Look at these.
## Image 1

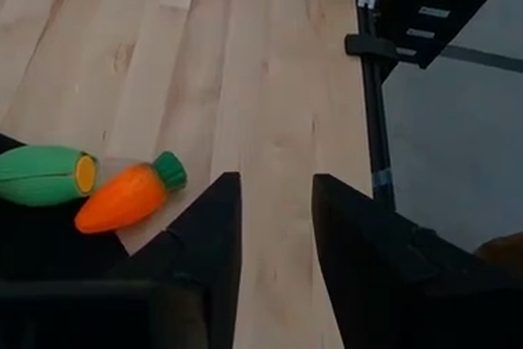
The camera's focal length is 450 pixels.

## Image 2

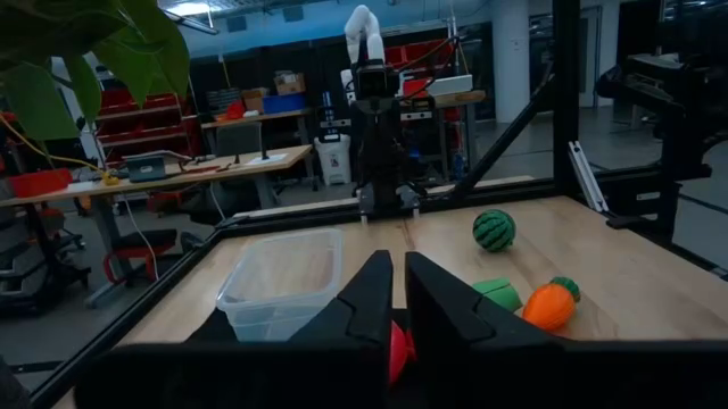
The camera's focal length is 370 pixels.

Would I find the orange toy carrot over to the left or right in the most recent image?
right
